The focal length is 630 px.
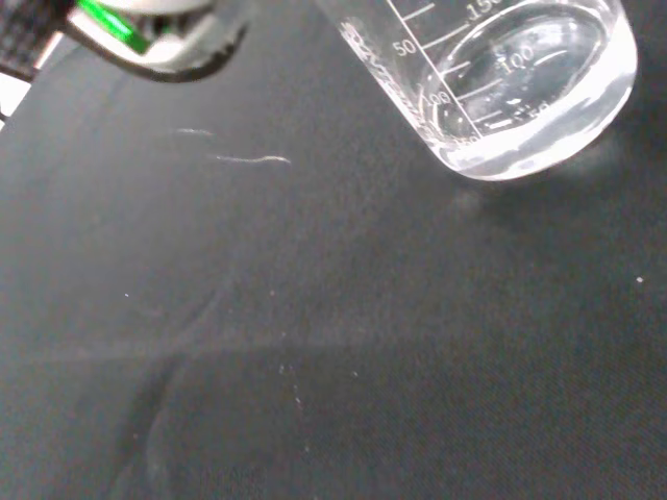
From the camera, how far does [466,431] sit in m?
0.153

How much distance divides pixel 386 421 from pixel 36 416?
0.188 metres

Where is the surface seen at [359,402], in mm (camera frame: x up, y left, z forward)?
(-42, -6, 177)

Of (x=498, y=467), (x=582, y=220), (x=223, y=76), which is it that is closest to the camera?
(x=498, y=467)

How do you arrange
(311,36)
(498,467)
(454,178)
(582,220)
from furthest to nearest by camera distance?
(311,36) → (454,178) → (582,220) → (498,467)

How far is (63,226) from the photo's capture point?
39.9 centimetres

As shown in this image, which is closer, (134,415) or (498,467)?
(498,467)

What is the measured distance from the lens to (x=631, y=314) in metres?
0.145

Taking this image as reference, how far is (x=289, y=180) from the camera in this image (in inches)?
10.48

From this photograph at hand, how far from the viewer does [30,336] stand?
33.6 cm

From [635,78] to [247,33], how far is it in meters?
0.264

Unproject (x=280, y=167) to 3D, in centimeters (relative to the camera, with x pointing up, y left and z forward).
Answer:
(3.7, 2.4, 27.7)

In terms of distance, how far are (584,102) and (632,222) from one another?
0.121 feet

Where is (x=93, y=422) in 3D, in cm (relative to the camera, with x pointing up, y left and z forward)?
(-6.8, 9.6, 25.4)

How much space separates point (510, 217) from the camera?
18.2 cm

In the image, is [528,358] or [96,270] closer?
[528,358]

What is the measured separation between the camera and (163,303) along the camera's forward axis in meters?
0.273

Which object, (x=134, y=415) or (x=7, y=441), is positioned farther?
(x=7, y=441)

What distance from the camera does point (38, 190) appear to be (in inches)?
18.64

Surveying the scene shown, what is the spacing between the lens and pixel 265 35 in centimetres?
37.0

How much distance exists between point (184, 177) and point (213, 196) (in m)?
0.039

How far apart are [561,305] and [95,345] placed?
212mm
